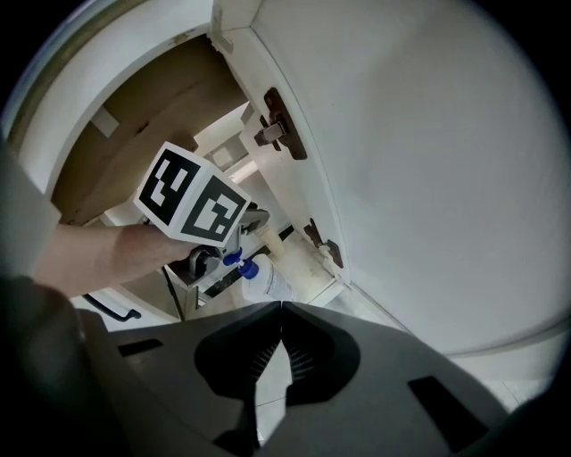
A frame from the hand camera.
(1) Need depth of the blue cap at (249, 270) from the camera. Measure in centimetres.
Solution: It's 21.8 cm away.
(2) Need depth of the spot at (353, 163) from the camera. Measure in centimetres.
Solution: It's 7.5 cm away.
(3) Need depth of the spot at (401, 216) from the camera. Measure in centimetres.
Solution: It's 6.7 cm away.
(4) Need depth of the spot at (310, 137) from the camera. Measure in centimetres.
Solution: It's 8.8 cm away.
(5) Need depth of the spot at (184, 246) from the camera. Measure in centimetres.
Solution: It's 13.3 cm away.
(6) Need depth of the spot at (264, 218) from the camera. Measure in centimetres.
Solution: It's 23.8 cm away.
